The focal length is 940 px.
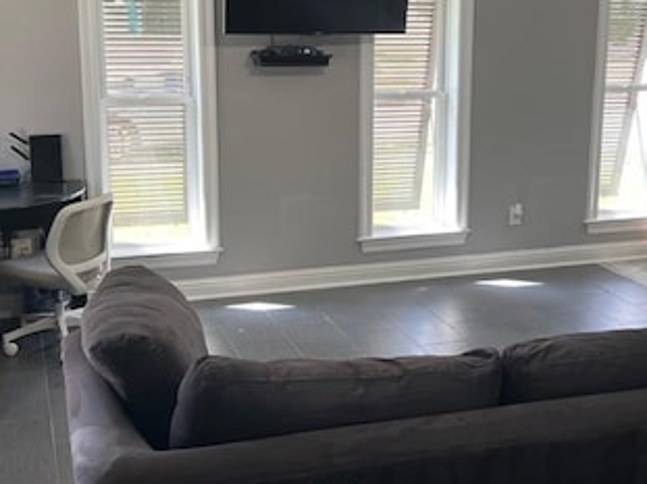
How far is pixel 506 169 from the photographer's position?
6.00 m

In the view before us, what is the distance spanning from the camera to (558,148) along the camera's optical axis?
6.07m

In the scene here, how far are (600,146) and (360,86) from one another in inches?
70.1

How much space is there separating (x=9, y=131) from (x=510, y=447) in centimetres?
368

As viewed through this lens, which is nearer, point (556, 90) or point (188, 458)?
point (188, 458)

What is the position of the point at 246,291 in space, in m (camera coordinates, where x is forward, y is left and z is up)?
(5.63, 0.45, -0.29)

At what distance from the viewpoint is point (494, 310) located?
5.34m

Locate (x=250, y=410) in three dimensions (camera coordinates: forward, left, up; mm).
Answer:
(2139, 162, -378)

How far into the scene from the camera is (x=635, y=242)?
6419 millimetres

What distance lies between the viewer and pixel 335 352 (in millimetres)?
4723

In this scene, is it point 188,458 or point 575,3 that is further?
point 575,3

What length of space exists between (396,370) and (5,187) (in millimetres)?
3221

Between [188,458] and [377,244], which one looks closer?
[188,458]

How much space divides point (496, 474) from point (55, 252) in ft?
9.12

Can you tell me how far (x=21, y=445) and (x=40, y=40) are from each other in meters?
2.25

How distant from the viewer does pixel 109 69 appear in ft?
17.0

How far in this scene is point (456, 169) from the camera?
232 inches

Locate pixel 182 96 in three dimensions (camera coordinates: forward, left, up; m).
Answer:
(5.32, 0.79, 0.82)

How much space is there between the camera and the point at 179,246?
551cm

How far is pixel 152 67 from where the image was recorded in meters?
5.24

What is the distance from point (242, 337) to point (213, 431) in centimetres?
277
